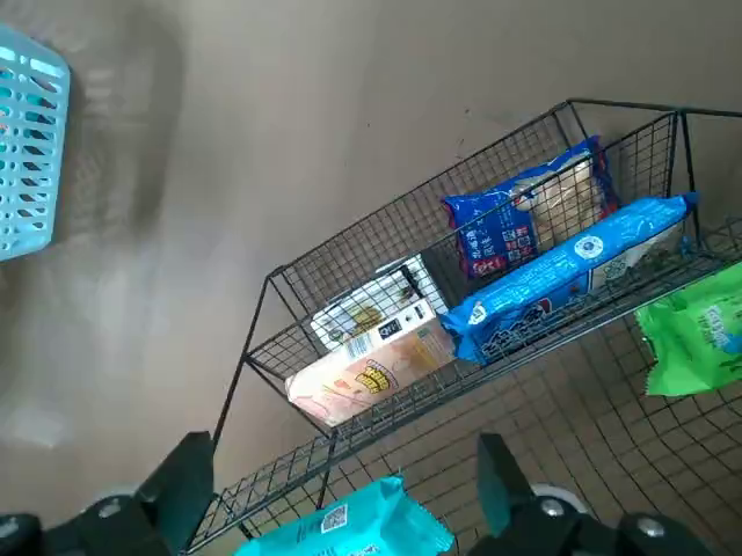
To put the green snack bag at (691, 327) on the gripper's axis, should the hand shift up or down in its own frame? up
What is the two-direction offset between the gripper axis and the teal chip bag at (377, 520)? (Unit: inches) 0.4 inches to the right, then 3.1 inches down
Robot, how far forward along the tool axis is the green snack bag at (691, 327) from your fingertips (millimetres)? 45 millimetres
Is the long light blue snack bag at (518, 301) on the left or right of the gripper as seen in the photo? right
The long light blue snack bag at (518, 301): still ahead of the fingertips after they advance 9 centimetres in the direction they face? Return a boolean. true
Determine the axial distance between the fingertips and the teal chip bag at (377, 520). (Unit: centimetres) 6.8 centimetres
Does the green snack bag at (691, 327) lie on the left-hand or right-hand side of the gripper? right
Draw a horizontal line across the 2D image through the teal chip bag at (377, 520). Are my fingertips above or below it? above
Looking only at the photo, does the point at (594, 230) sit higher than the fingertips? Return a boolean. true
